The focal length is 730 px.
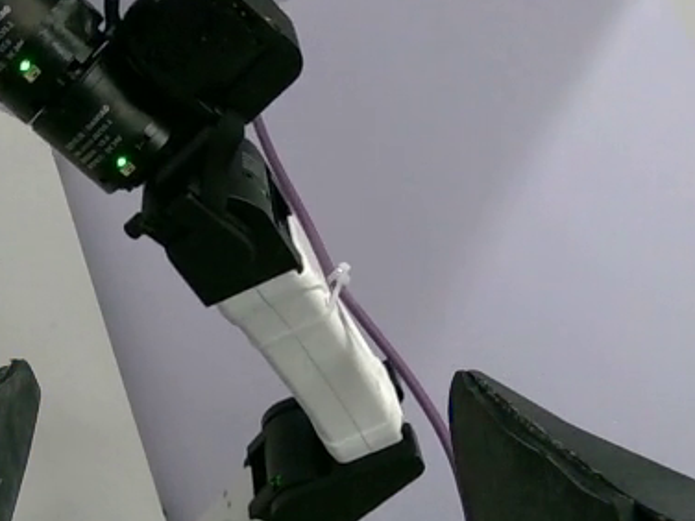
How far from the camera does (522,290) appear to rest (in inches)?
37.20

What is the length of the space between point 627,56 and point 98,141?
82.3 centimetres

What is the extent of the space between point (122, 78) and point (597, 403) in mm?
742

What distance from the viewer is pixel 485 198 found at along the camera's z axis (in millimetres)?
981

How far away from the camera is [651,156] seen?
3.086 ft

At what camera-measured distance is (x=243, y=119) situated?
35.3cm

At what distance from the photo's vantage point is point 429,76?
1.034 m

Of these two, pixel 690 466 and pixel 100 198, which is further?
pixel 100 198

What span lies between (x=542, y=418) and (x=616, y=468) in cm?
2.1

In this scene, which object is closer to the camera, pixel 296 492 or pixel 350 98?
pixel 296 492

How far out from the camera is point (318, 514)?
508mm

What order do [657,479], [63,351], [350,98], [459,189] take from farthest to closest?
[350,98], [459,189], [63,351], [657,479]

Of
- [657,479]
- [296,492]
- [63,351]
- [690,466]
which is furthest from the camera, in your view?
[63,351]

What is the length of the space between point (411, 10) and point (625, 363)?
56.2 centimetres

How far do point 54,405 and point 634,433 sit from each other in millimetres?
697

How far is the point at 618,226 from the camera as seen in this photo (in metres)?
0.933

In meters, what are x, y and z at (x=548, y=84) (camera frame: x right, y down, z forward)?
(0.260, -0.230, 0.990)

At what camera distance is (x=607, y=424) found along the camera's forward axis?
2.918 ft

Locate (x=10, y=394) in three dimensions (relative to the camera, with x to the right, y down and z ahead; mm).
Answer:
(-63, 25, 128)

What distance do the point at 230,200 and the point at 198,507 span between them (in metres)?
0.759

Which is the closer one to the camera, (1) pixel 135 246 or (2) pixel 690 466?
(2) pixel 690 466

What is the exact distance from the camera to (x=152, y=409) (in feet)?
3.425

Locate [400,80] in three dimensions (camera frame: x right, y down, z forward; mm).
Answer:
(71, -253, 1045)
